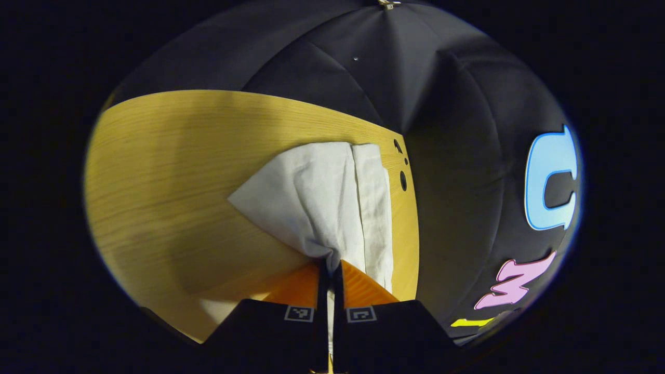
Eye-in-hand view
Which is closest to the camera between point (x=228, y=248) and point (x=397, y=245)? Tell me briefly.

Point (x=228, y=248) is nearer.

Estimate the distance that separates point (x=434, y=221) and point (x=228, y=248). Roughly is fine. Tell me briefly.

Around 570 millimetres.

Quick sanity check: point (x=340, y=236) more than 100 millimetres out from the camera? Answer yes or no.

yes

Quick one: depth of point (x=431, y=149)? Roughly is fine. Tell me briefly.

428 millimetres or so.

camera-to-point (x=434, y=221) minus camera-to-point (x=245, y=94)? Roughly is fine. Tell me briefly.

385 millimetres.

